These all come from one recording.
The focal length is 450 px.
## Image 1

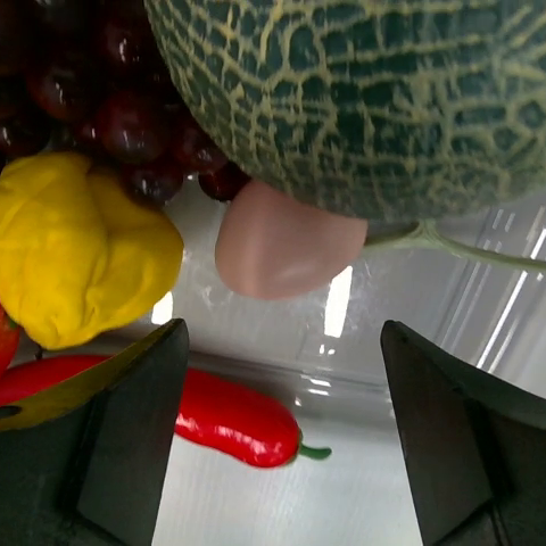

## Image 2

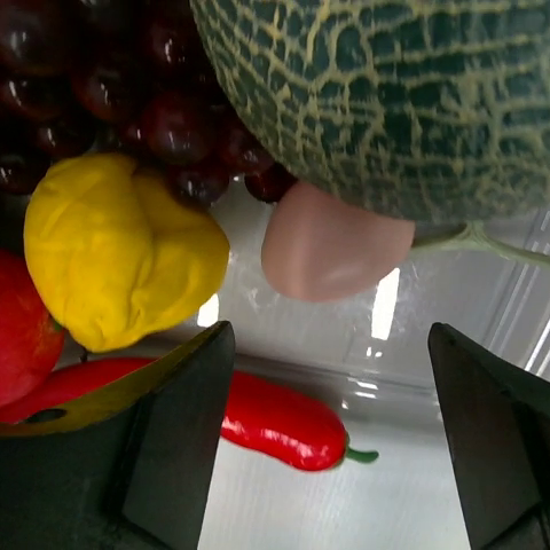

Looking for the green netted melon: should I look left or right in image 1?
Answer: Right
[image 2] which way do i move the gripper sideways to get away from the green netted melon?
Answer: Left
